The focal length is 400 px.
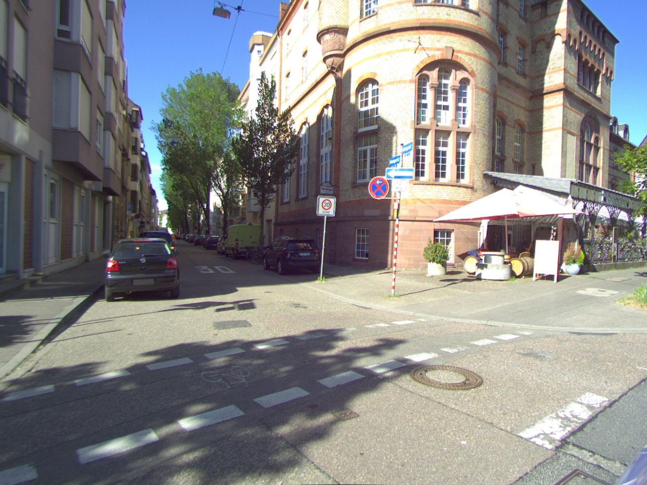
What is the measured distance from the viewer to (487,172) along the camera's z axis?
18.8 m

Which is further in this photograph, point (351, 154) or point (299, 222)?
point (299, 222)

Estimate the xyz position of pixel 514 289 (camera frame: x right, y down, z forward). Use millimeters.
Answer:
(5559, 1303, 11451)

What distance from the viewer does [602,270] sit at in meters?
16.5

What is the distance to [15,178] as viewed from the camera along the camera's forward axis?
11002 millimetres

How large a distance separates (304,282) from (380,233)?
582 cm

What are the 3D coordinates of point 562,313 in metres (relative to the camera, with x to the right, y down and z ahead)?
(5.16, 1.46, 8.42)

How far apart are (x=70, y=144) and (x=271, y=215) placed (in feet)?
71.8

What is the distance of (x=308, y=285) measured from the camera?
43.7 ft

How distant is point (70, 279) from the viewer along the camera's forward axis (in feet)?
40.6

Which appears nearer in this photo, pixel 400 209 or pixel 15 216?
pixel 15 216

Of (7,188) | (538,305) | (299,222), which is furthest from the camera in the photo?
(299,222)

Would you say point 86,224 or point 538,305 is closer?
point 538,305

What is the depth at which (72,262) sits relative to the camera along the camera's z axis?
17304 millimetres

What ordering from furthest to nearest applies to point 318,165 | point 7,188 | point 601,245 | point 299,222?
point 299,222 → point 318,165 → point 601,245 → point 7,188

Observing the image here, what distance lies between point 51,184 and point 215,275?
6516 millimetres

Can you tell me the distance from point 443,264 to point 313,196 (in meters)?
12.2

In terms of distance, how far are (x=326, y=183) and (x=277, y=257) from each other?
5.75 metres

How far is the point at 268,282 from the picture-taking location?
45.4 ft

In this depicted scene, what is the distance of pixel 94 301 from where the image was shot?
9576mm

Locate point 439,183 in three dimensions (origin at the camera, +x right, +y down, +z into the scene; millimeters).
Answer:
(5268, -2566, 17828)

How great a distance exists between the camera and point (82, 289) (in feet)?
34.3

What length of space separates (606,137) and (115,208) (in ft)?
122
